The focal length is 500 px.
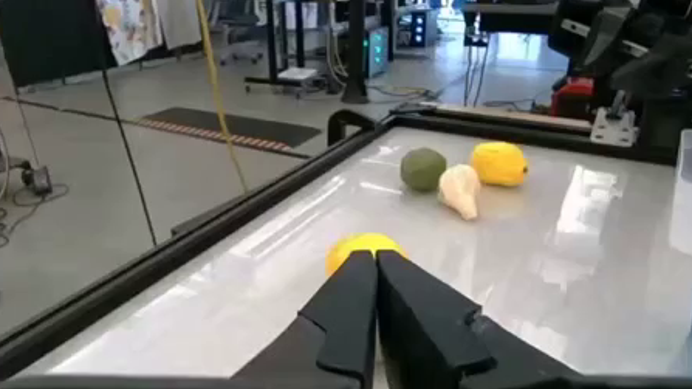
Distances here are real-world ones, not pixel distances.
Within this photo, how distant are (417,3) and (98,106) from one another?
3.212 m

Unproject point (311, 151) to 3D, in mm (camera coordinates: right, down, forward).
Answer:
(-228, -287, 3323)

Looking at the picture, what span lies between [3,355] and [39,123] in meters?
4.153

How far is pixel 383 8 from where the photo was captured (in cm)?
487.1

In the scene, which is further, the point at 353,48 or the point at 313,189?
the point at 353,48

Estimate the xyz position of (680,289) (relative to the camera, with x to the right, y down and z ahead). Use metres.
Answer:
(0.265, 0.075, 0.404)

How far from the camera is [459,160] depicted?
0.666 meters

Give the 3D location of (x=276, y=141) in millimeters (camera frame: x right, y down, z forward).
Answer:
(-487, -366, 3487)

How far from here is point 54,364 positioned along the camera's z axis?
31.8cm

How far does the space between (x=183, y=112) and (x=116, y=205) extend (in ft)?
5.751

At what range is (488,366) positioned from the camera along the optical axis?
61mm

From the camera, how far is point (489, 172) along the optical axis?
0.581m

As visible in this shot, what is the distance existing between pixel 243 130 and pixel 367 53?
68.96 inches

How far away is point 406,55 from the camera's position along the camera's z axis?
550.2 cm

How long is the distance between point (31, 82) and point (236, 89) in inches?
76.92

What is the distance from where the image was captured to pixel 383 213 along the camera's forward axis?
1.728 ft

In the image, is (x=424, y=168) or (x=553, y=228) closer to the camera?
(x=553, y=228)

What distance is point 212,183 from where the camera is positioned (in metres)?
2.798

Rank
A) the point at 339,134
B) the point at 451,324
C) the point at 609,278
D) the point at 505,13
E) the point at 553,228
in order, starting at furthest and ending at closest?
the point at 505,13 > the point at 339,134 > the point at 553,228 > the point at 609,278 > the point at 451,324

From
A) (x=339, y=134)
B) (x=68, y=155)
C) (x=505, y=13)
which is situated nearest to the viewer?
(x=339, y=134)

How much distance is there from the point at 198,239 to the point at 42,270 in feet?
6.164

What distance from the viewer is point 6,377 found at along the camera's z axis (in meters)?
0.304
